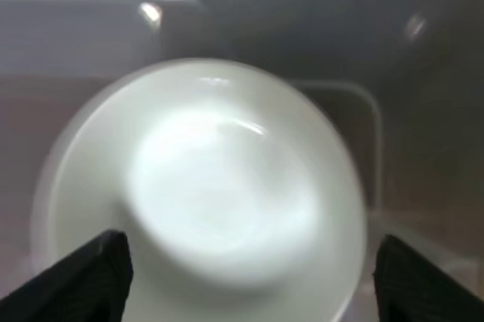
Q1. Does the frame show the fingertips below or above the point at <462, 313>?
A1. Above.

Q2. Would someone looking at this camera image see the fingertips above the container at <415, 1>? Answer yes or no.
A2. No.

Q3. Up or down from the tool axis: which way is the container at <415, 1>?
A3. Up.

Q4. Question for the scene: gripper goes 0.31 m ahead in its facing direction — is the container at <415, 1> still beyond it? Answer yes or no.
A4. No.

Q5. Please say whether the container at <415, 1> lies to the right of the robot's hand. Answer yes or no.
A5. Yes.

